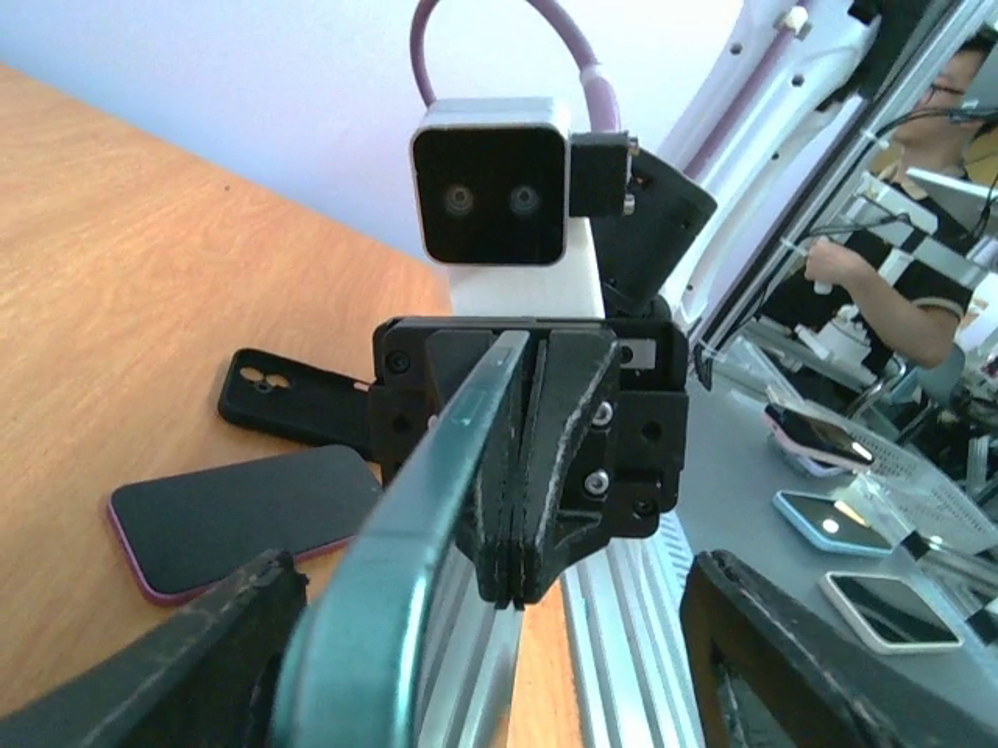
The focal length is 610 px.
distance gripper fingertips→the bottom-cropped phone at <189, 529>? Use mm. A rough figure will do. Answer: 263 millimeters
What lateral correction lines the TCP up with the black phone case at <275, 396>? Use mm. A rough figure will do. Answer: left by 157 millimeters
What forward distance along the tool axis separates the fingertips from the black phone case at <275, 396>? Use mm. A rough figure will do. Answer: 297 millimeters
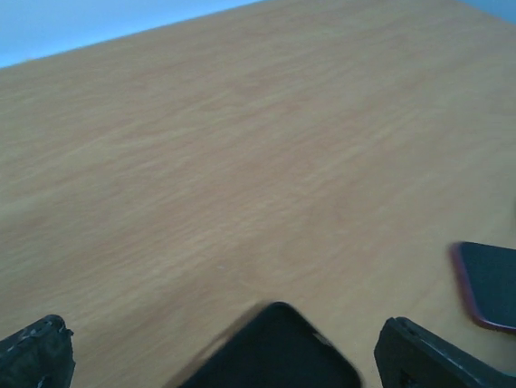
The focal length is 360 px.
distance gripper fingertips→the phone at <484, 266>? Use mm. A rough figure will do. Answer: 271 millimeters
